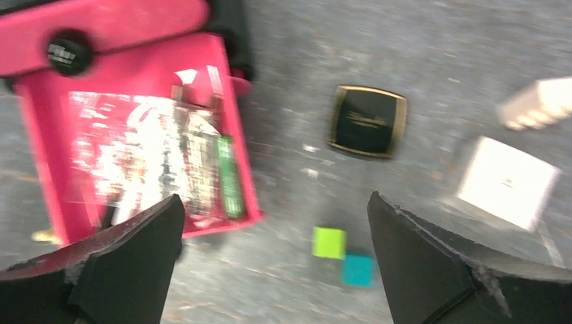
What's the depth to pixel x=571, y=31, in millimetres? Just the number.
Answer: 324
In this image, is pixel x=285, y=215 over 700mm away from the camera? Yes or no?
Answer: no
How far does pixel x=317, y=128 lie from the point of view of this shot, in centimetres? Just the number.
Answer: 33.7
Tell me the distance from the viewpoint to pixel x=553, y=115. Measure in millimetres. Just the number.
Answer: 270
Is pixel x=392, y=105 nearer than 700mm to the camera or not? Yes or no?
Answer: yes
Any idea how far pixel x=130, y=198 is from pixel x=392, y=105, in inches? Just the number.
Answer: 9.9
